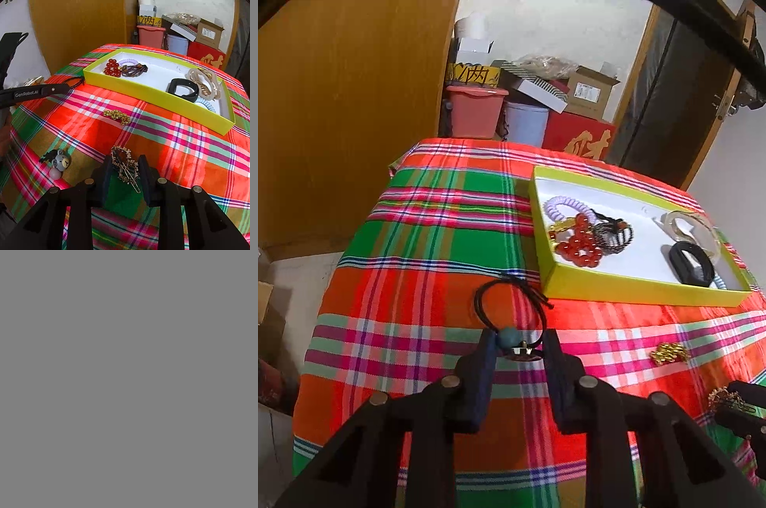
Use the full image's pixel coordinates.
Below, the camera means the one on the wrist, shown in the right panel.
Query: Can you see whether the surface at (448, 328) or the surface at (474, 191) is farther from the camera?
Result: The surface at (474, 191)
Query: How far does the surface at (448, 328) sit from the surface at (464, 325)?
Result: 1.0 cm
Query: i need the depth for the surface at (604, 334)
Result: 15.2 cm
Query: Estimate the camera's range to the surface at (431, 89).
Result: 47.8 cm
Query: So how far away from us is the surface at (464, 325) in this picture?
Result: 13.9 cm
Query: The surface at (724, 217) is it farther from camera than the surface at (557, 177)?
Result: Yep
